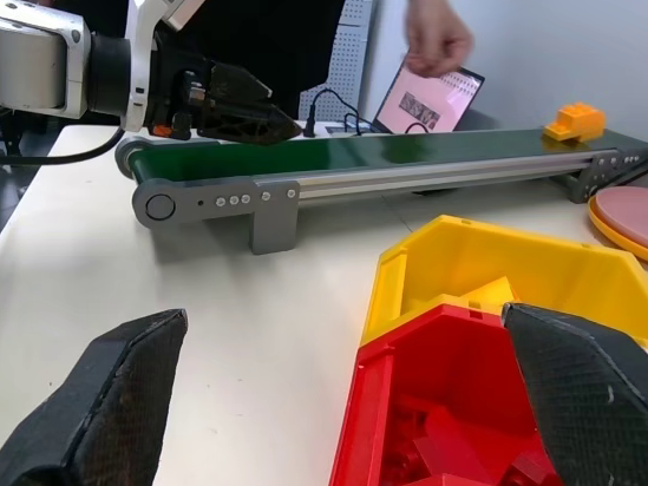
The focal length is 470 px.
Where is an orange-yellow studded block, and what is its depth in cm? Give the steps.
Location: (580, 120)
Edge pixels: (555, 122), (604, 122)
Span in the image = 604 - 555 = 49 px
Physical span ≈ 6.6 cm
Distance from the camera = focal length · physical span / span in the image = 470 · 6.6 / 49 = 63.3 cm
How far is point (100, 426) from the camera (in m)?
0.06
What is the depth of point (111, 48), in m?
0.28
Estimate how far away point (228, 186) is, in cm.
36.3
